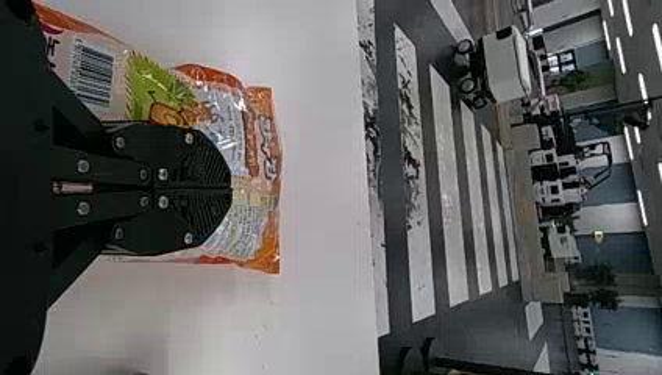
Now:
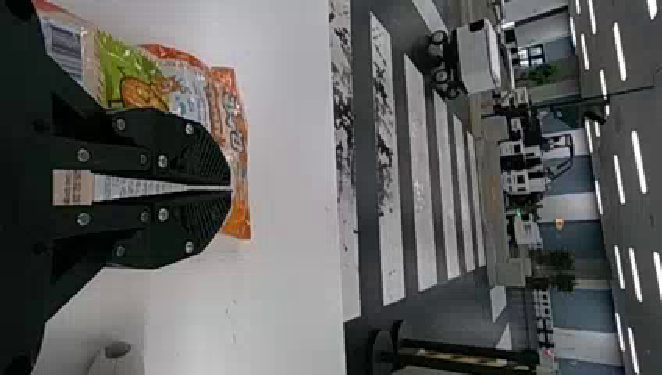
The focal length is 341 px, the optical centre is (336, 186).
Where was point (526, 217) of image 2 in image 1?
[562, 230]
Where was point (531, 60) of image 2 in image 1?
[562, 66]
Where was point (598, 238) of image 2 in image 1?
[643, 251]
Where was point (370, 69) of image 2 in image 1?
[395, 80]
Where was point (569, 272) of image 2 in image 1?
[611, 288]
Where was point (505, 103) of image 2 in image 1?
[535, 111]
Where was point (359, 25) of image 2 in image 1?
[383, 37]
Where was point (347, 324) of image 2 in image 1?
[375, 341]
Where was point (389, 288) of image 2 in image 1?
[419, 303]
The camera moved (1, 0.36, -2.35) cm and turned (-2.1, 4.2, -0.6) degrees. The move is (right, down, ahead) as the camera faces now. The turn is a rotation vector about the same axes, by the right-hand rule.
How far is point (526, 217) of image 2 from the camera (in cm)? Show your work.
Same point in image 1: (562, 230)
Lens distortion: small
Without the rotation = (562, 230) rotated by (2.1, -4.2, 0.6) degrees = (526, 218)
Parallax in y = 218 − 217 = 1 px, too small to triangulate
Depth ≈ 827.7 cm
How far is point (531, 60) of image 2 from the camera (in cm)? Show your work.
Same point in image 1: (562, 66)
Lens distortion: small
Without the rotation = (562, 66) rotated by (2.1, -4.2, 0.6) degrees = (532, 60)
Parallax in x = 532 − 531 = 1 px, too small to triangulate
Depth ≈ 1276.3 cm
